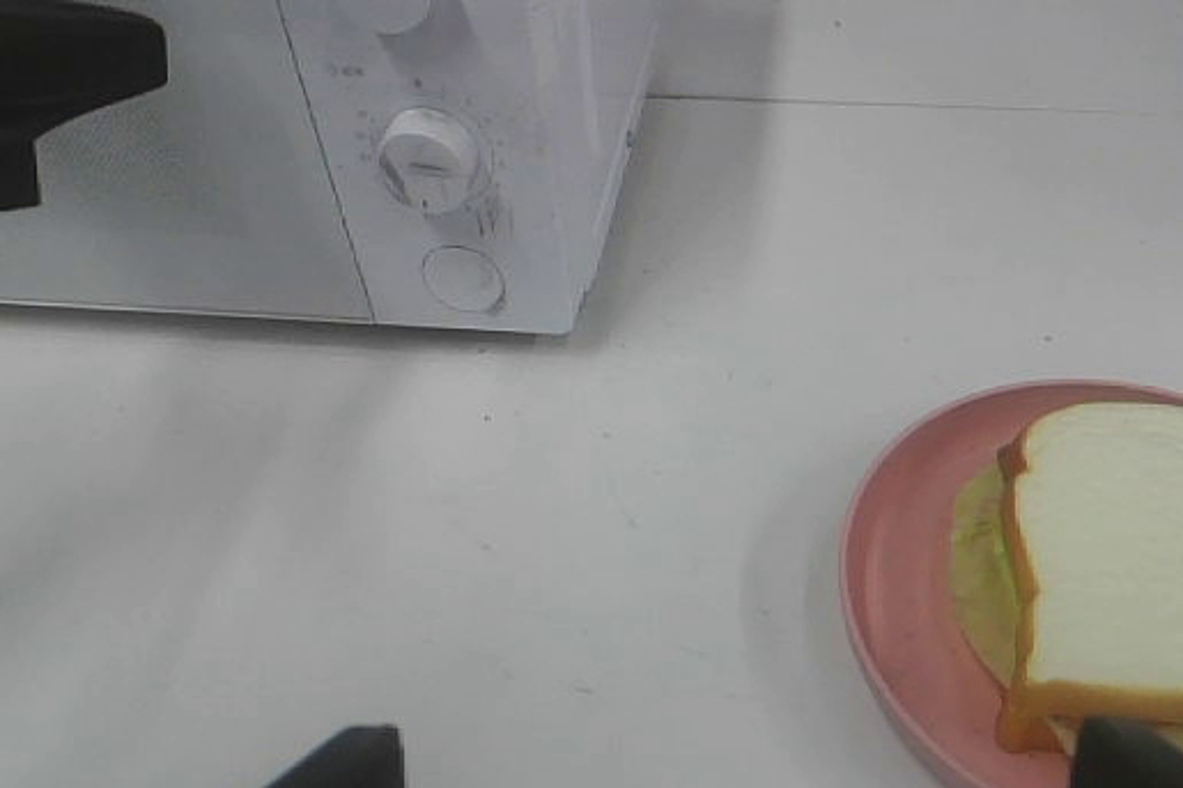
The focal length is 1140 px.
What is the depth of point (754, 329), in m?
0.560
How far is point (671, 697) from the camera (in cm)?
41.8
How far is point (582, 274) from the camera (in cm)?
53.6
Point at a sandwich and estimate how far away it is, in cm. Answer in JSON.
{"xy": [1140, 575], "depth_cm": 38.8}
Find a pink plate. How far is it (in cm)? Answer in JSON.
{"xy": [942, 699], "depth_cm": 40.9}
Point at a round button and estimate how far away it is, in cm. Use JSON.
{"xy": [462, 276], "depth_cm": 51.1}
